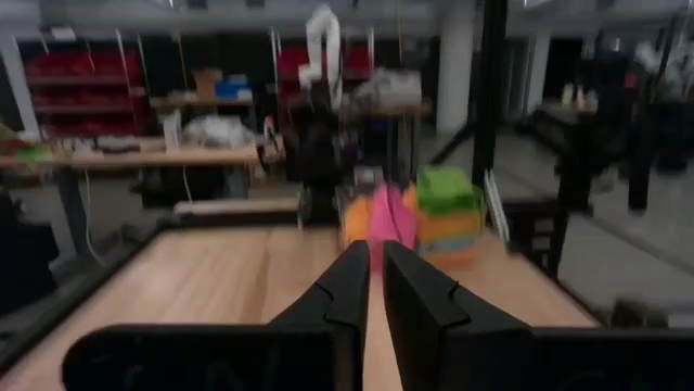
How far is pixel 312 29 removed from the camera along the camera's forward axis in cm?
240.4

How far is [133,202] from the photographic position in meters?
3.206

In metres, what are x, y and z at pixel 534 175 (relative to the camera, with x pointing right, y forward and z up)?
(1.980, 3.754, 0.253)

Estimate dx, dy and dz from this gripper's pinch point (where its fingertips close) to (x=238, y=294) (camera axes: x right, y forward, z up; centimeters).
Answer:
(-18.2, 43.0, -12.8)

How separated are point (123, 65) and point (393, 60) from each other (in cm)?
336.8

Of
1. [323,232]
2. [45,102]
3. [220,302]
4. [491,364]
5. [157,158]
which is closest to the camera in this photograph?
[491,364]

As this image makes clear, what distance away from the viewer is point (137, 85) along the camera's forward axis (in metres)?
4.165

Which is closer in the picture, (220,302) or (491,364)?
(491,364)

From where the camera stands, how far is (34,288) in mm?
1943

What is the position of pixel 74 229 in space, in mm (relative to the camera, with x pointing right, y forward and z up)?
(-1806, 2275, -201)

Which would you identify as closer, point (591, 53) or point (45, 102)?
point (45, 102)

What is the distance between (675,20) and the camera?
4006mm

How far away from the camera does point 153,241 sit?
2.388ft

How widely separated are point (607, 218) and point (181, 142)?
3623 millimetres

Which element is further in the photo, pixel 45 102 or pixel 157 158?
pixel 45 102

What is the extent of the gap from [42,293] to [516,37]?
542.0 centimetres

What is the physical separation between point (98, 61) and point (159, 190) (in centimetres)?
265.3

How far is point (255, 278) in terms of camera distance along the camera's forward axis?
584 mm

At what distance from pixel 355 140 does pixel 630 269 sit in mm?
2604

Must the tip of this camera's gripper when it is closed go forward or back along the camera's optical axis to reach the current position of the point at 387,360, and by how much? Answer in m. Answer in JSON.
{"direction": "forward", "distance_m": 0.298}

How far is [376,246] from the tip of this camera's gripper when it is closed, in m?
0.486

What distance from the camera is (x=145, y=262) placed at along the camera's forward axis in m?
0.645

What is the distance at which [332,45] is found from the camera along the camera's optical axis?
2369mm

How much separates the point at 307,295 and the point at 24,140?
2.991m

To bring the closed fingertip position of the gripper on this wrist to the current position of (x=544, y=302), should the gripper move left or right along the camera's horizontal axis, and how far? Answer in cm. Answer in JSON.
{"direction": "right", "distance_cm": 27.6}

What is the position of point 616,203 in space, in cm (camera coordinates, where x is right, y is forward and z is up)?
(269.7, 351.4, -4.7)

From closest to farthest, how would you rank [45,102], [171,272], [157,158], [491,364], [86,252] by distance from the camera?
1. [491,364]
2. [171,272]
3. [157,158]
4. [86,252]
5. [45,102]
